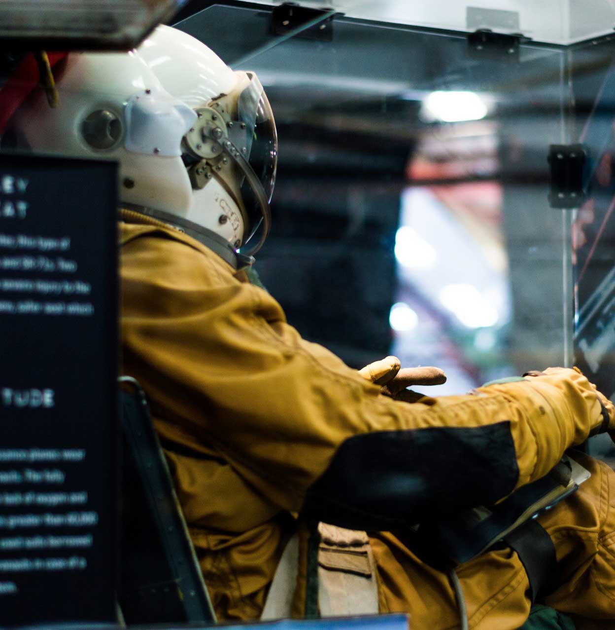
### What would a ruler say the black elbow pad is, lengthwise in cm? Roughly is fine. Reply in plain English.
I make the black elbow pad about 23 cm.

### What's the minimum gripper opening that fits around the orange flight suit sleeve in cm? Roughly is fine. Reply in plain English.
It measures about 17 cm.

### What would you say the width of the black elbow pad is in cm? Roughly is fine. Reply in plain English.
Around 10 cm across.

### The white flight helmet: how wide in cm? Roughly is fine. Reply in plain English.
The white flight helmet: about 29 cm.

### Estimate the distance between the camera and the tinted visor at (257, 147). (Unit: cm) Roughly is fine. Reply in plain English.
About 175 cm from the camera.

